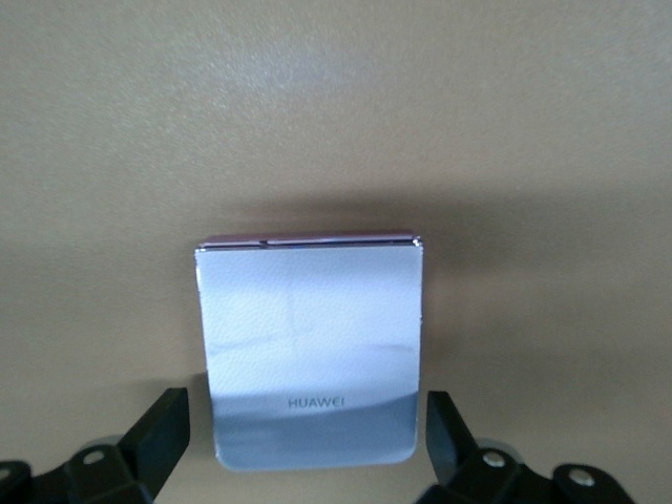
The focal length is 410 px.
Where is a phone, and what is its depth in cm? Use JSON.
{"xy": [311, 314], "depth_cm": 13.4}
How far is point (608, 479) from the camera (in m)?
0.095
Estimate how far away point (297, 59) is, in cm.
13.3
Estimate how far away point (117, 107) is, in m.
0.135
